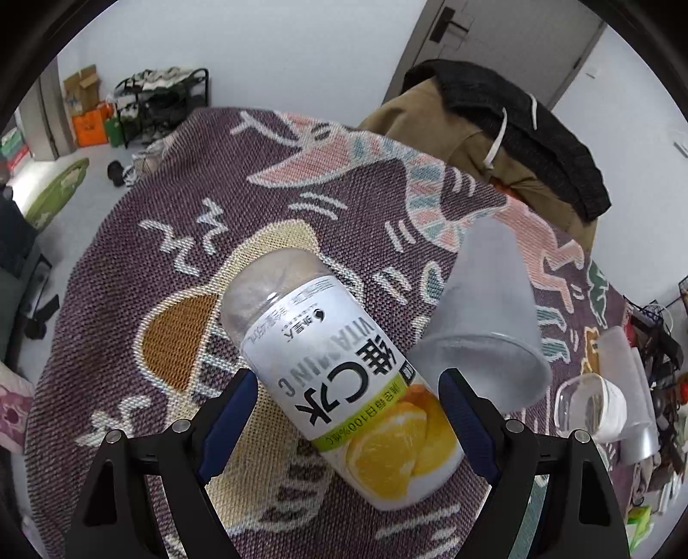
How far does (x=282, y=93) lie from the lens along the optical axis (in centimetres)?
112.1

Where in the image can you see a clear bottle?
(340,370)

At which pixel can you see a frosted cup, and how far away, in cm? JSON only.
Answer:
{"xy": [486, 310], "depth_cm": 12.0}

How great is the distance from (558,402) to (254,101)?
1748mm

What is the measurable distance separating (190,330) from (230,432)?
3.64 inches

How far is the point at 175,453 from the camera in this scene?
0.05 meters

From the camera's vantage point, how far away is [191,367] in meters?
0.13

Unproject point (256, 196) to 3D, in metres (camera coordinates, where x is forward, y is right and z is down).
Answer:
(0.202, -0.076, -0.086)

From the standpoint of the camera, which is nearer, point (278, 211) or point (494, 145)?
point (278, 211)

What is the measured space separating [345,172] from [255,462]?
0.789 ft

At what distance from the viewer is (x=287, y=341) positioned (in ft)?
0.33

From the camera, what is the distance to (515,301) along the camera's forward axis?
125mm

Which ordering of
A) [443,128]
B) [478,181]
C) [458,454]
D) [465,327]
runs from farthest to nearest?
1. [443,128]
2. [478,181]
3. [465,327]
4. [458,454]

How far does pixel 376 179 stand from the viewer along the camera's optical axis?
0.770 feet

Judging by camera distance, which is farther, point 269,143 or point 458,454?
point 269,143

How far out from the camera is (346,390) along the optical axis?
3.74 inches

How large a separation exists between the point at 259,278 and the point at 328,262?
89 mm

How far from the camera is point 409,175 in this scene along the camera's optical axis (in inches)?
9.24

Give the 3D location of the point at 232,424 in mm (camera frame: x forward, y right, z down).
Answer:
(78, -39, 43)
